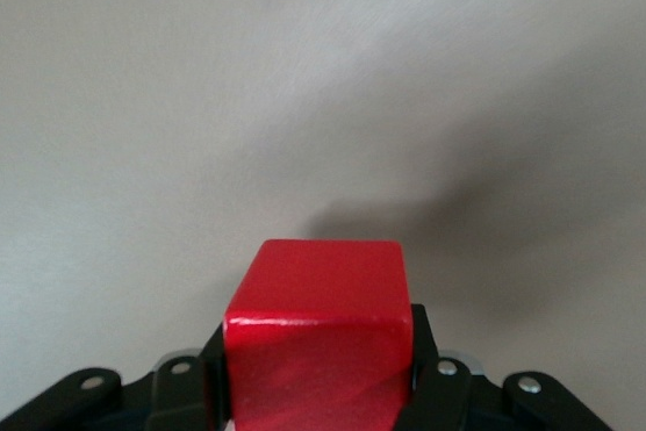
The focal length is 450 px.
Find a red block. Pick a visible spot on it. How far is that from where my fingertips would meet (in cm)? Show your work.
Where the fingertips would meet: pixel (327, 327), depth ~ 16.4 cm
Red block: pixel (317, 323), depth ~ 11.9 cm
Ahead = object depth - fingertip depth = 11.9 - 16.4 = -4.5 cm
Right of the fingertips ~ 0.0 cm
Down from the fingertips ~ -1.8 cm
Distance = sqrt(ahead**2 + right**2 + down**2) = sqrt((-4.5)**2 + 0.0**2 + (-1.8)**2) = 4.8 cm
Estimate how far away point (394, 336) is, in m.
0.119
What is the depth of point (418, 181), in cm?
20.6
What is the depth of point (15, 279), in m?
0.235
